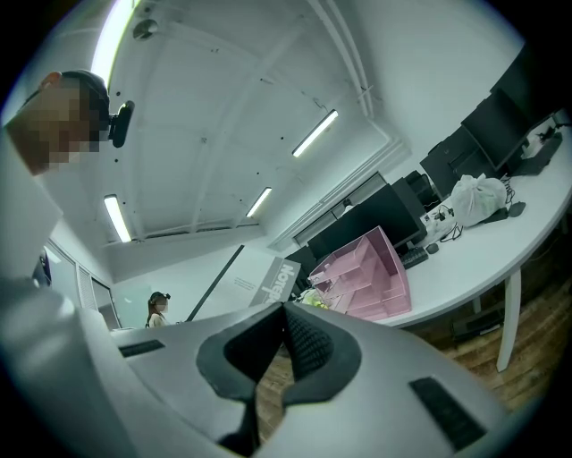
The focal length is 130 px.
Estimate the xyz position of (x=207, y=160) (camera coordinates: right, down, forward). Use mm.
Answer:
(-1462, -1294, 2119)

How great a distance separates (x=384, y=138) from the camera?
2361 mm

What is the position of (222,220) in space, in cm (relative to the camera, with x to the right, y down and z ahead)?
(-202.5, -32.2, 402.4)

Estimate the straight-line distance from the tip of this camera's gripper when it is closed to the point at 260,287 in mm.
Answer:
152

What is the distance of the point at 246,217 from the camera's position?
4.58 meters

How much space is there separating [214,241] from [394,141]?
17.630ft

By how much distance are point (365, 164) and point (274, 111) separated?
2290mm

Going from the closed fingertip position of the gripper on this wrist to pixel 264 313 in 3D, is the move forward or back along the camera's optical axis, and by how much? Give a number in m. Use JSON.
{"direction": "back", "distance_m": 0.027}

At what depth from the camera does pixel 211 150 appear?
197.4 centimetres

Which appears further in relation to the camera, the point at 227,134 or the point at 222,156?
the point at 222,156

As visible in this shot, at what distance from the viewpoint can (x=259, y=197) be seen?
10.445ft

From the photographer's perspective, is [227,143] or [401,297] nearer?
[401,297]

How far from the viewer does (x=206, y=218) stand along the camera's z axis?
3.54 metres

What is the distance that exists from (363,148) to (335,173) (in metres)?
0.93

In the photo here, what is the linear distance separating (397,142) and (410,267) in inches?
138.35

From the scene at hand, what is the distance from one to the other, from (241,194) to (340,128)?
3114mm

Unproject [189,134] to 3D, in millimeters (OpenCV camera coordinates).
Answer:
(-1480, -1452, 1515)

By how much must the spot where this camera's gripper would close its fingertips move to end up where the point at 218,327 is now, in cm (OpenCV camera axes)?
(-2.8, -0.4, -5.1)

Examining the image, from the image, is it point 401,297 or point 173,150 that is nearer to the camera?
point 401,297

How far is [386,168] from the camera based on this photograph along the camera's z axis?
9.116 ft

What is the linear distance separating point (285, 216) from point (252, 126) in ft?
8.99

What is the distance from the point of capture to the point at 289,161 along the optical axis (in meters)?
3.26

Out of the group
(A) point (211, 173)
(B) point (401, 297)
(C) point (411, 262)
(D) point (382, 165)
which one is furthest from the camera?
(D) point (382, 165)

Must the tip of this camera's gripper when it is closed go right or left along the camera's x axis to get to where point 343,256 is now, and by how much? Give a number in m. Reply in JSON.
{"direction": "right", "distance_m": 0.331}

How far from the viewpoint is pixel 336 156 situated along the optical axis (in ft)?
10.13

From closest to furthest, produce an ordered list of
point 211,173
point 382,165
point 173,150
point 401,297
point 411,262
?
1. point 401,297
2. point 411,262
3. point 173,150
4. point 211,173
5. point 382,165

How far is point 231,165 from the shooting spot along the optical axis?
2.53 m
